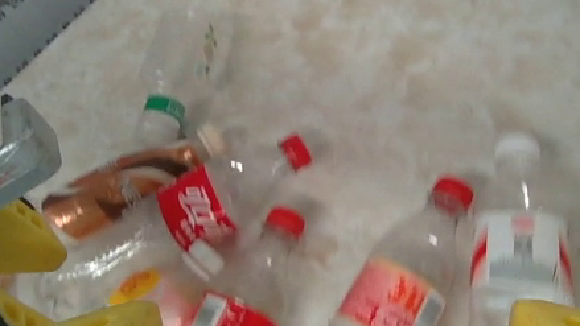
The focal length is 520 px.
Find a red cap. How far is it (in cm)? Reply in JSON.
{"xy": [286, 219], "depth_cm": 40.0}
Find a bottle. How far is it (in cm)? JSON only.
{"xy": [386, 321], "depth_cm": 31.8}
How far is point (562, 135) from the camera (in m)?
0.427
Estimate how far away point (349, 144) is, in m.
0.479
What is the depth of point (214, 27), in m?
0.580
